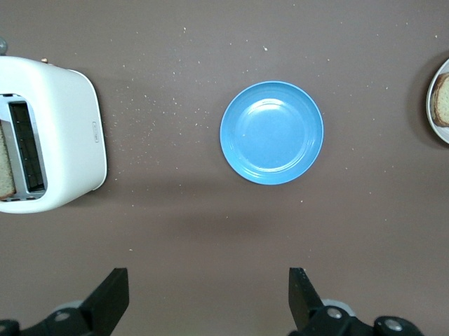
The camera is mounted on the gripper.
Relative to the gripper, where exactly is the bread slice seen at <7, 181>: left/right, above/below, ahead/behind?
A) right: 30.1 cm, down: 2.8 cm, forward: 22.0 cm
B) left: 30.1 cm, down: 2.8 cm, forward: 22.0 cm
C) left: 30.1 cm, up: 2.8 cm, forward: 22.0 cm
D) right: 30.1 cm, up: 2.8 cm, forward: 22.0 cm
C
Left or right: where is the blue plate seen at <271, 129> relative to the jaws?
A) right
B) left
A
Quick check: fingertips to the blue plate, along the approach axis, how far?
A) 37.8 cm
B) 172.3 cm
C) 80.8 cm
A
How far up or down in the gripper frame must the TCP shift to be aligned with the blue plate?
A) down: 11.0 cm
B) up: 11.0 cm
B
